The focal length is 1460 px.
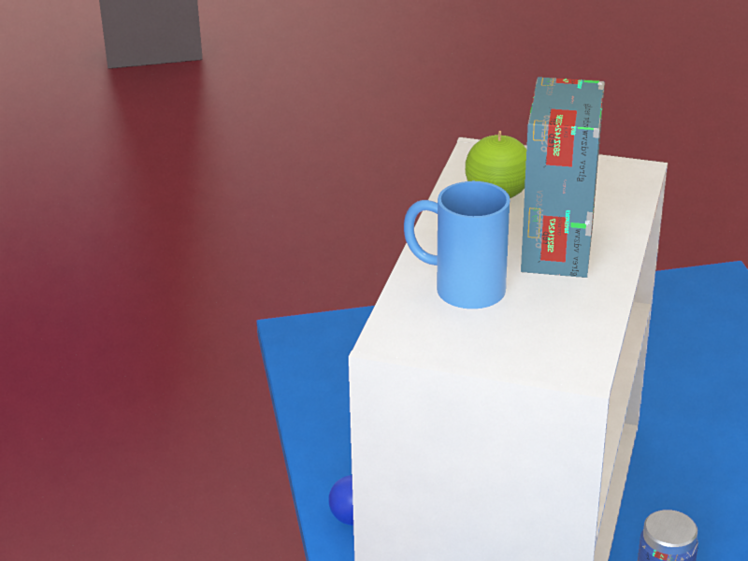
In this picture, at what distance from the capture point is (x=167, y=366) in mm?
3353

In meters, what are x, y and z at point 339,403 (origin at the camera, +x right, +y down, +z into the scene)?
(-0.043, 0.156, 1.852)

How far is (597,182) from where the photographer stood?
5.133 ft

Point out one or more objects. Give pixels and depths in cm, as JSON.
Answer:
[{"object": "box", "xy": [561, 176], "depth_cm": 135.6}, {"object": "mug", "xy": [467, 243], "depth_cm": 133.3}]

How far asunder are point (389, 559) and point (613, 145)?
2913 millimetres

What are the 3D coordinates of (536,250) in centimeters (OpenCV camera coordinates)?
(15.6, -2.9, 140.5)

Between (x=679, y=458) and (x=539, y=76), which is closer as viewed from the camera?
(x=679, y=458)

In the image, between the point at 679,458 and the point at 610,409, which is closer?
the point at 610,409

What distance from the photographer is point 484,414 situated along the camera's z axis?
1305 mm

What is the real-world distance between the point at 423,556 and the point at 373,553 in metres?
0.051

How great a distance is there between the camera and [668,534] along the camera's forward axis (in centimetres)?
151.2

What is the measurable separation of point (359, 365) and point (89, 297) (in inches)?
93.63

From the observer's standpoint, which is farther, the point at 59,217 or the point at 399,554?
the point at 59,217

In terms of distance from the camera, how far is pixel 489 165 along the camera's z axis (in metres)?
1.497

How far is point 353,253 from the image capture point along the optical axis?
3739mm

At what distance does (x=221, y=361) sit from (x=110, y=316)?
338 millimetres

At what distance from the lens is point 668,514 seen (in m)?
1.537

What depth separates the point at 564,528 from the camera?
135.3 centimetres
